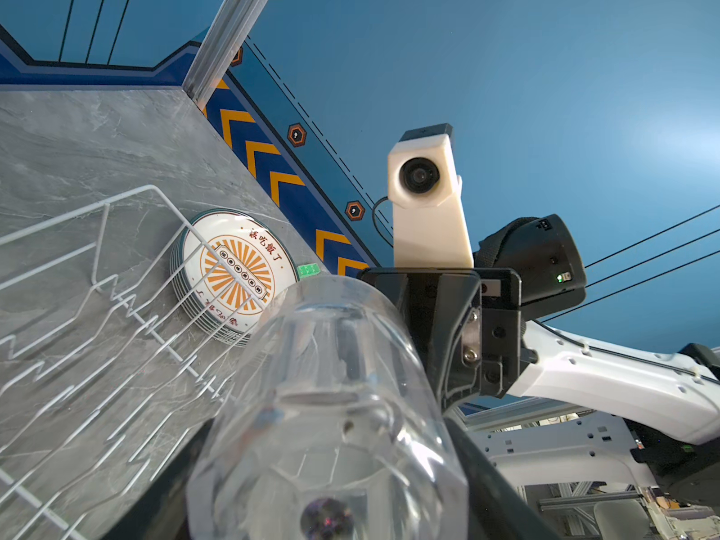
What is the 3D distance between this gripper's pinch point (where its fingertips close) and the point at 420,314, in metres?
0.11

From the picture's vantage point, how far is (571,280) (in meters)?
0.24

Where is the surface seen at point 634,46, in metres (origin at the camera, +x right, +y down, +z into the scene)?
(0.391, -0.301, 0.474)

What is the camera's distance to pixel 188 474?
0.07 meters

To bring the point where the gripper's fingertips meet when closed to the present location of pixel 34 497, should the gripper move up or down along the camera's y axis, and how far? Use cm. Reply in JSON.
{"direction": "down", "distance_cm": 12.0}

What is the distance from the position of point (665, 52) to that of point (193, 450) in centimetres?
69.9

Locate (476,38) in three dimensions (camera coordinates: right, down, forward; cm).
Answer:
(18.6, -35.3, 50.9)

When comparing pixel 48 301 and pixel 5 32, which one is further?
pixel 5 32

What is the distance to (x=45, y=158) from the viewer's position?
0.33 m

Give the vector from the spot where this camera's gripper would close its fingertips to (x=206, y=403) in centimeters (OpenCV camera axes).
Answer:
(-17.6, 10.2, 25.7)

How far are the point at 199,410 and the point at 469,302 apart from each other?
33.4 centimetres

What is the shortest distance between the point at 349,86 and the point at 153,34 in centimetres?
34.2

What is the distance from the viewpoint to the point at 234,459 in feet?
0.21

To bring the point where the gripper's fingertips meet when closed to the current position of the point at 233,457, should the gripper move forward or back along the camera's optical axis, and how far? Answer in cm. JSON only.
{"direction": "back", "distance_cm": 2.9}

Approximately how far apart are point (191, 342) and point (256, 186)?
35.5 cm

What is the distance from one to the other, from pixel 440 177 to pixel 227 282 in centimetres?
34.6

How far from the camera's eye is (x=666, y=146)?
517mm

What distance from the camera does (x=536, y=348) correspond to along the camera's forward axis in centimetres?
30.3

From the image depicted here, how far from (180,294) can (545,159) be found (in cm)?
62.0

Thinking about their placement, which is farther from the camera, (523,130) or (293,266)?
(523,130)

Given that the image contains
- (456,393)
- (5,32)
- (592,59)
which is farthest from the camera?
(592,59)

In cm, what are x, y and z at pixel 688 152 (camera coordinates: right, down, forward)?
(49.7, -16.8, 51.5)

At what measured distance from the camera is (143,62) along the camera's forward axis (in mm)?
489

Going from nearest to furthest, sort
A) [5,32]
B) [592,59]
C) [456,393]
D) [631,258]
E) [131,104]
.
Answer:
[456,393] < [5,32] < [131,104] < [592,59] < [631,258]

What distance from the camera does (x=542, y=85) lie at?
0.52 m

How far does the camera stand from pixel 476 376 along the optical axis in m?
0.17
